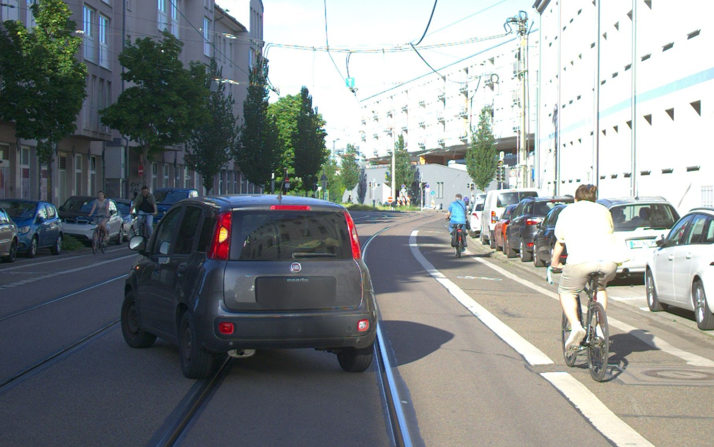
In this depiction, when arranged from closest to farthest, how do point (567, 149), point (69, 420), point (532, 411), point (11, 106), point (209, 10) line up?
point (69, 420) → point (532, 411) → point (11, 106) → point (567, 149) → point (209, 10)

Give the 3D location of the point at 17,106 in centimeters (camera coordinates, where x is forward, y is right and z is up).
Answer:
(4020, -1015, 346)

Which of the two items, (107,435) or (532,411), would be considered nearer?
(107,435)

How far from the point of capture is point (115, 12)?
56.1m

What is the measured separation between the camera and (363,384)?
1108 cm

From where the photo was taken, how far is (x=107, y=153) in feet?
197

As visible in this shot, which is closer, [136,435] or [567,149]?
[136,435]

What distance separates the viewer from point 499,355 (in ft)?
43.5

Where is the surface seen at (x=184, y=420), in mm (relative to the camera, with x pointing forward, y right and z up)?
(9169, -1172, -1333)

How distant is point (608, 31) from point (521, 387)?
3740 centimetres

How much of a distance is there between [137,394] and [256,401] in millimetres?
956

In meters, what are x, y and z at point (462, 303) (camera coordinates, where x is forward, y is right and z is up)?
(19.82, 1.55, -1.17)

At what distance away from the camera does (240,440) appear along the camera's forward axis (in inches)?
335

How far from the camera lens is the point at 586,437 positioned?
890 centimetres

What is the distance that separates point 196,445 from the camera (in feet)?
27.2

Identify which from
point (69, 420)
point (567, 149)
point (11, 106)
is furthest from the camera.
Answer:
point (567, 149)

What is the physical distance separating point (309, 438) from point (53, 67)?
32596 mm

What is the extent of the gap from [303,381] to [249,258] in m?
1.20

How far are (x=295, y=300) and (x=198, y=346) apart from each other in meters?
0.98

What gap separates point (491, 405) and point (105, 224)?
28.5 m

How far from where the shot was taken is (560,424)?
9.33 metres

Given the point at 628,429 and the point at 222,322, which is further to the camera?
the point at 222,322

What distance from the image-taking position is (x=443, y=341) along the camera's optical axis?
14499 millimetres
